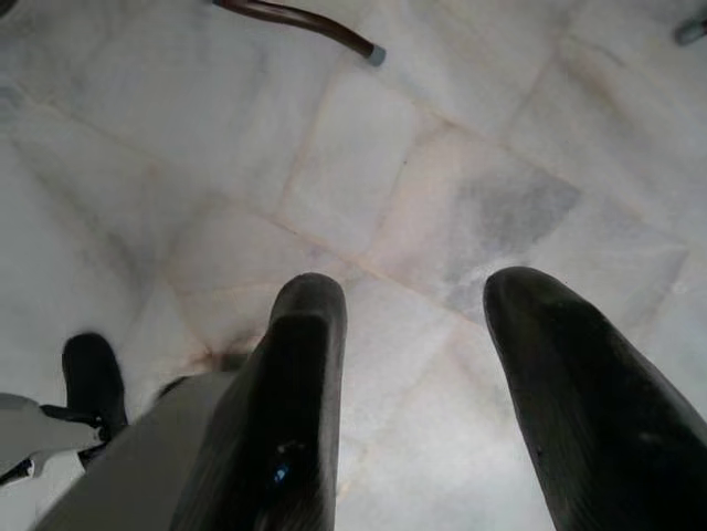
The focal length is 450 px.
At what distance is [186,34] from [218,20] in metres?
0.051

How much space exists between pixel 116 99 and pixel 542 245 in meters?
0.658

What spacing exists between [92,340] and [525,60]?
2.458ft

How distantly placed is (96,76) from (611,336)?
2.503ft

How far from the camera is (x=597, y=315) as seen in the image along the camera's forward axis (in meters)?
0.074

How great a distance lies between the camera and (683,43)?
649 millimetres

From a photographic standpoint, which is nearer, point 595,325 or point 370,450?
point 595,325

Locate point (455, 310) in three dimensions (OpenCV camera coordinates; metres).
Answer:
(0.146, 0.072, 0.648)

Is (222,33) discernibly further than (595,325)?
Yes

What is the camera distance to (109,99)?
0.644 metres

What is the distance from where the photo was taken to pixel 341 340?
0.313 feet

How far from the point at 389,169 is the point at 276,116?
18.1cm

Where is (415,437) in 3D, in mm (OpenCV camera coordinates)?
(88, 256, 646)

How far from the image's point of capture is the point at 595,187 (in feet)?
2.152

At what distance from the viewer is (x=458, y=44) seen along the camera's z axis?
65.3 centimetres

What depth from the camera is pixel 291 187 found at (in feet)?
2.117

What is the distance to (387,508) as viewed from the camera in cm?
64.6

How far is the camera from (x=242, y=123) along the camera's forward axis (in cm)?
64.6

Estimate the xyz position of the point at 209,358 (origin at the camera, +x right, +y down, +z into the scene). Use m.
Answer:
(-0.211, 0.141, 0.643)

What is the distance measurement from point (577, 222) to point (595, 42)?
265mm
